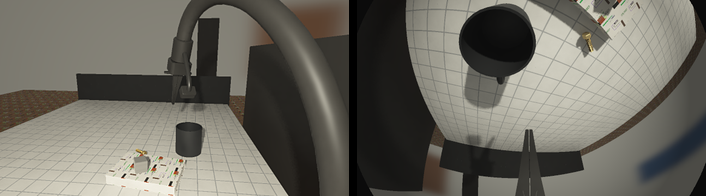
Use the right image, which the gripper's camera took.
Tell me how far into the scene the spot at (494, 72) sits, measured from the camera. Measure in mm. 145mm
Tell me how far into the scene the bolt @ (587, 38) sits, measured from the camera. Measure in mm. 175mm
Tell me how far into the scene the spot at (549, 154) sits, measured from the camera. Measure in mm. 760mm
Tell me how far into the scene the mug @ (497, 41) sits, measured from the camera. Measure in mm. 185mm
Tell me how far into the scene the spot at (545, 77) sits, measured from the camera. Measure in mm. 263mm
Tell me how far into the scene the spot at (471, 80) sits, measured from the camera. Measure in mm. 250mm
